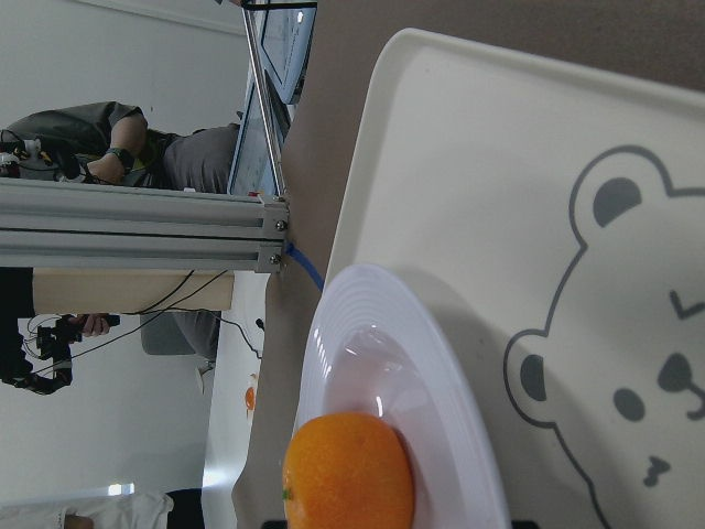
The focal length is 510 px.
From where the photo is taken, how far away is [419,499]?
0.748ft

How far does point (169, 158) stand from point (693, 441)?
1.419 m

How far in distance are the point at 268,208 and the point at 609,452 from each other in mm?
340

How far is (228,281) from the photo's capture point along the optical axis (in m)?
1.173

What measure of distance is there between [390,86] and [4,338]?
107.6cm

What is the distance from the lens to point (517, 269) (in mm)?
200

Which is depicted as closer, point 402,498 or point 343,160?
point 402,498

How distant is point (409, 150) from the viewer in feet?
0.906

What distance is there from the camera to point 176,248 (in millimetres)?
425

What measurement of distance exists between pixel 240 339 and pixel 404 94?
2.912 ft

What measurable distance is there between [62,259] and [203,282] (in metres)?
0.760

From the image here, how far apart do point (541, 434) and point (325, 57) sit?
1.032ft

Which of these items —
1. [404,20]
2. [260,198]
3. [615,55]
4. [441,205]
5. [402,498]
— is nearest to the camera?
[615,55]

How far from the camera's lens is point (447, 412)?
191 millimetres

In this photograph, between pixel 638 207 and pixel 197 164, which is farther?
pixel 197 164

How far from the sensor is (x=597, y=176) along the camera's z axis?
0.548ft

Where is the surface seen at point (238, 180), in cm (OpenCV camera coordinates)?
(-22.1, -15.9, 98.1)

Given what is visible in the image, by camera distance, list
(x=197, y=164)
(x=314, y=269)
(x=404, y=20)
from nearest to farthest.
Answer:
1. (x=404, y=20)
2. (x=314, y=269)
3. (x=197, y=164)

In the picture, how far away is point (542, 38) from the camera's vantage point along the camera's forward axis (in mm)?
193

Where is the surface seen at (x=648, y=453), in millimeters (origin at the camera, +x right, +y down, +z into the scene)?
(87, 56, 149)

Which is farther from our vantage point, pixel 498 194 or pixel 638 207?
pixel 498 194

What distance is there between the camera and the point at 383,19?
30.8cm

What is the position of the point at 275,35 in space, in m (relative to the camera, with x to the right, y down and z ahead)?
(-0.116, -0.343, 0.767)
